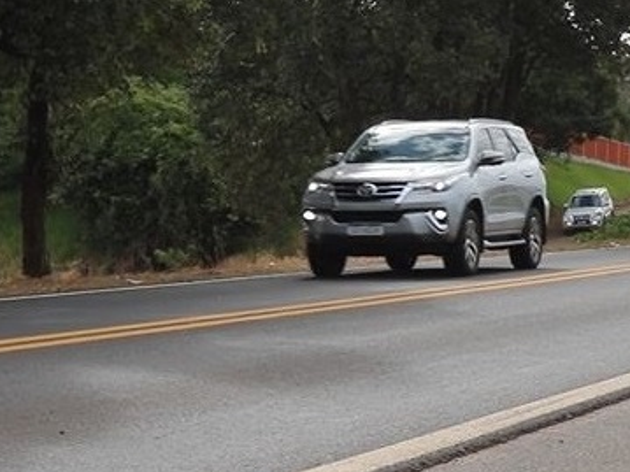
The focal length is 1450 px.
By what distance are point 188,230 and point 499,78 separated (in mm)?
10360

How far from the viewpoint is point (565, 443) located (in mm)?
7529

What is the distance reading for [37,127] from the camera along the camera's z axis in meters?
25.9

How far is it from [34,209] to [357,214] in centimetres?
1136

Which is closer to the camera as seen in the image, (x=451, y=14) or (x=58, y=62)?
(x=58, y=62)

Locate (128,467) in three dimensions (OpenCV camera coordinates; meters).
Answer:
(-0.85, 1.06, 6.64)

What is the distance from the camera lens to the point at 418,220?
55.0ft

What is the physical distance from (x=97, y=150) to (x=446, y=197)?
87.3 feet

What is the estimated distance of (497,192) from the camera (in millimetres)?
18176

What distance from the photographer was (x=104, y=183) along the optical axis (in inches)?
1665

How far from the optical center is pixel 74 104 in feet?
86.3

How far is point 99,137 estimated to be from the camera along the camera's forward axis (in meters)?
41.8

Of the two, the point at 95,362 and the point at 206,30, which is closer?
the point at 95,362

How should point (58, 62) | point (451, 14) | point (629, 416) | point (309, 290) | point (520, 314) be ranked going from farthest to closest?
1. point (451, 14)
2. point (58, 62)
3. point (309, 290)
4. point (520, 314)
5. point (629, 416)

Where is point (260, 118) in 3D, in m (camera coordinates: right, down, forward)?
(-1.39, -3.01, 37.08)

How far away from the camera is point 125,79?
84.8 ft

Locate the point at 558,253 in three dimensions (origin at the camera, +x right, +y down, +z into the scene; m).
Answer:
(4.51, 0.32, 26.72)

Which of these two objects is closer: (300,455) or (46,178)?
(300,455)

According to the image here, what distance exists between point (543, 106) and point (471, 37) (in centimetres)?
2187

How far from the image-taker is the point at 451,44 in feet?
108

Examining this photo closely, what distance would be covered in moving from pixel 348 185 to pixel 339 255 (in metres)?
0.94

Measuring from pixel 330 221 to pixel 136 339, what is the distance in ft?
20.8

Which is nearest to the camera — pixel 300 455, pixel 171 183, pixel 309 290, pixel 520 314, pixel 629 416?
pixel 300 455
